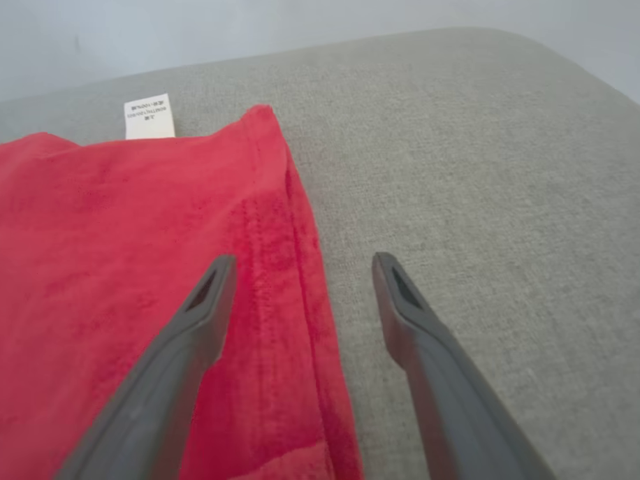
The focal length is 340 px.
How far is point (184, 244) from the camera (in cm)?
14.3
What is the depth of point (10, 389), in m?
0.109
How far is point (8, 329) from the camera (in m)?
0.121
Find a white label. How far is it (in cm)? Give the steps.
Location: (149, 117)
Endpoints: (124, 118), (172, 115)
Size in the image = √((172 - 124)² + (118 - 115)²) = 48 px
Actual size ≈ 2.7 cm
Distance = focal length · actual size / size in the image = 340 · 2.7 / 48 = 19.1 cm
